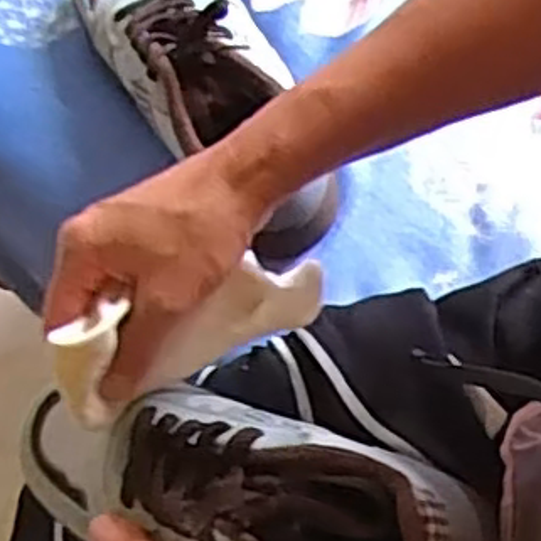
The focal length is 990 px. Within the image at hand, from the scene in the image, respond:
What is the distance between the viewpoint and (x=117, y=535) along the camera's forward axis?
1.653 feet

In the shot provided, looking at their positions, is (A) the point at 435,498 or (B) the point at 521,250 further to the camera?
(B) the point at 521,250

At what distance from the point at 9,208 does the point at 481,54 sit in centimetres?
41.1

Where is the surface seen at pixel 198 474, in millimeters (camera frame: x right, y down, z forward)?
(-34, 96, 468)

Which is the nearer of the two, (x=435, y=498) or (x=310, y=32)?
(x=435, y=498)

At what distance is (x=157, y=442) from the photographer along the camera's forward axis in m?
0.50

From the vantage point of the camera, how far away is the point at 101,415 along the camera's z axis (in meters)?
0.49

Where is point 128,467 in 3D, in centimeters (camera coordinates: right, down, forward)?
(-7.1, 10.0, 50.9)

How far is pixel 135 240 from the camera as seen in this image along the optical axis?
0.46 meters

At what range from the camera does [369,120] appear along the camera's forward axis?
17.69 inches

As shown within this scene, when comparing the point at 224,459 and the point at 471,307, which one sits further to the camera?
the point at 471,307

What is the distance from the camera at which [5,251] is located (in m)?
0.79

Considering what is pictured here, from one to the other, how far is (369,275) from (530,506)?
0.22 m

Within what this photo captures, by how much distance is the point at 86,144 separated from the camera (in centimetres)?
69.6

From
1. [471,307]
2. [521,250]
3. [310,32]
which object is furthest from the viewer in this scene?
[310,32]

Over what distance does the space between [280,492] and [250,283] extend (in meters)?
0.11

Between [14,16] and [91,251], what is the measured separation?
34.6cm

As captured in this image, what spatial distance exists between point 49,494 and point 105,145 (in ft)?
0.85

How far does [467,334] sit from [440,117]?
14.4 centimetres

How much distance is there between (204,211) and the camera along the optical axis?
1.498ft

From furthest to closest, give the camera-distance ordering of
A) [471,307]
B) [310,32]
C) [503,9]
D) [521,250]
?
[310,32], [521,250], [471,307], [503,9]

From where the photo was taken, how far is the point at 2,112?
28.46 inches

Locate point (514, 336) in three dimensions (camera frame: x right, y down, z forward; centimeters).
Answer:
(13.5, 3.6, 53.7)
